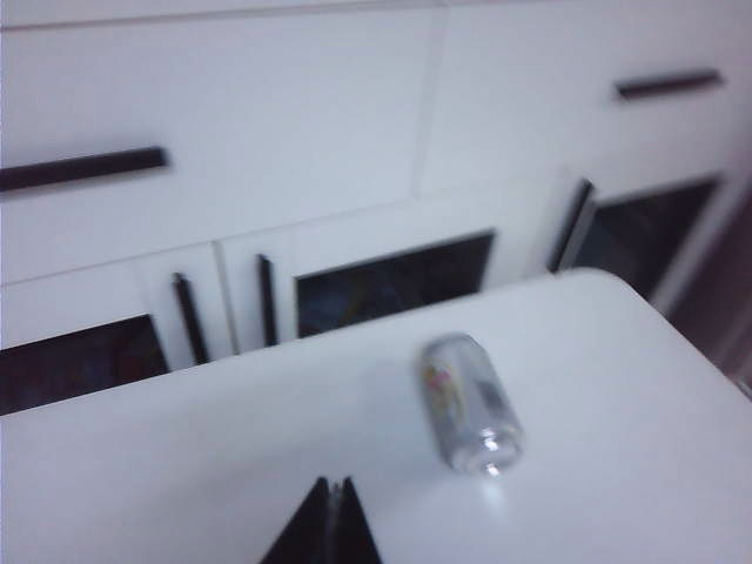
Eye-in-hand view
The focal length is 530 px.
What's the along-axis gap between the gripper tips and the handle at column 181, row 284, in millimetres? 358 millimetres or so.
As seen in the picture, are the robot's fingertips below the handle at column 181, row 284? Yes.
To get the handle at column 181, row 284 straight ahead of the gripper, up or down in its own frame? You'd move down.
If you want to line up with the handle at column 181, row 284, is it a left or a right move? It's left for the handle at column 181, row 284.
